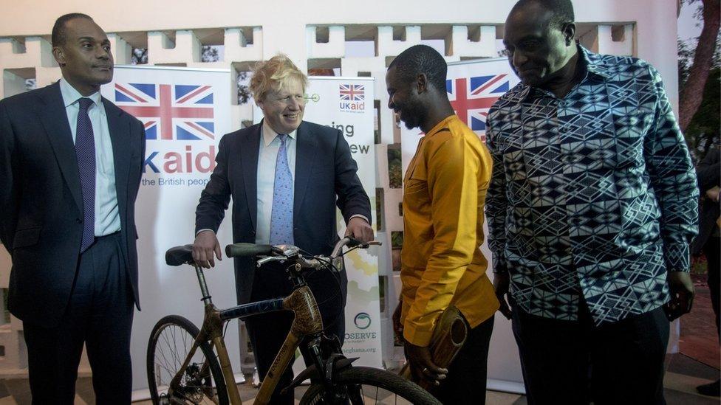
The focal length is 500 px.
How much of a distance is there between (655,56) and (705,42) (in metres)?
0.30

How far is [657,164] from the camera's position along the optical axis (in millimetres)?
1465

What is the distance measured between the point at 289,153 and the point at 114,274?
902 millimetres

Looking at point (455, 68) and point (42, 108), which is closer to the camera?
point (42, 108)

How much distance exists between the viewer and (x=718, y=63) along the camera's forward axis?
3211 mm

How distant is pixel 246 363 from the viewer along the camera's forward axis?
3668 millimetres

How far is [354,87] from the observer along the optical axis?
3232mm

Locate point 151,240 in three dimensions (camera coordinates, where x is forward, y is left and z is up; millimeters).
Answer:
(3057, 1284, -236)

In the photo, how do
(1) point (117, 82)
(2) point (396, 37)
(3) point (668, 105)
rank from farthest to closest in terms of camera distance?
(2) point (396, 37), (1) point (117, 82), (3) point (668, 105)

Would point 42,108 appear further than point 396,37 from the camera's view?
No

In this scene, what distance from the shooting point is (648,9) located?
3451 millimetres

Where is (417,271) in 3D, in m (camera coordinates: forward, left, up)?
(1.52, -0.17, -0.21)

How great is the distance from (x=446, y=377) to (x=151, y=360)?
1.73 m

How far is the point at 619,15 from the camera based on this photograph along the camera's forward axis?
3439 millimetres

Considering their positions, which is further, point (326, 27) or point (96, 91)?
point (326, 27)

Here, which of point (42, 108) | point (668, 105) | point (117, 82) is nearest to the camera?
point (668, 105)

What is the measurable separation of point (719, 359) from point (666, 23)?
7.76 feet

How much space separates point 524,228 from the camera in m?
1.55

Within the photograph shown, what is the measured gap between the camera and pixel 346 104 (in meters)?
3.23

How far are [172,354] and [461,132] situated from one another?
2.03 metres

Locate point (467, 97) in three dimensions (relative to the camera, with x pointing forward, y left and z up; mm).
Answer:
(3135, -674, 662)

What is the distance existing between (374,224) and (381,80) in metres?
1.02

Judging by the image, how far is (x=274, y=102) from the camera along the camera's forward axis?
2.13m
